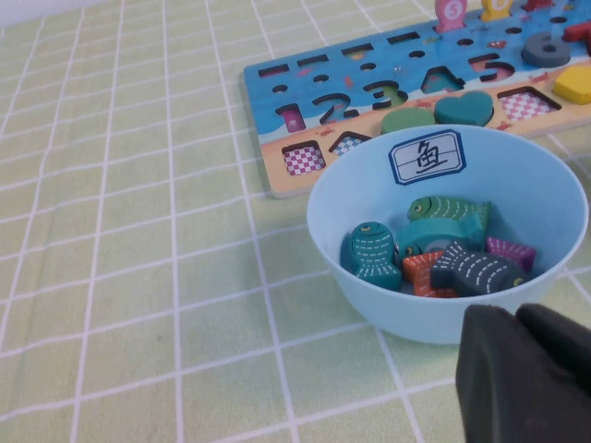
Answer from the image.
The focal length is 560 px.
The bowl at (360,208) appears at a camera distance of 30 centimetres.
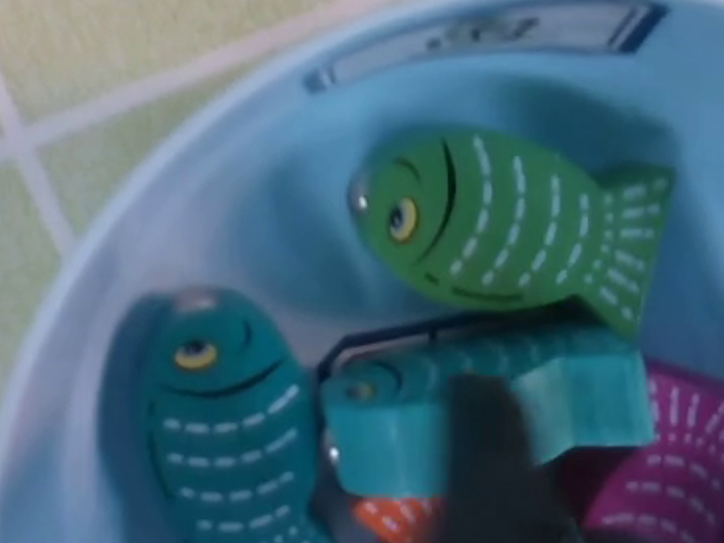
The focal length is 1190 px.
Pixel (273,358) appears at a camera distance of 14 centimetres.
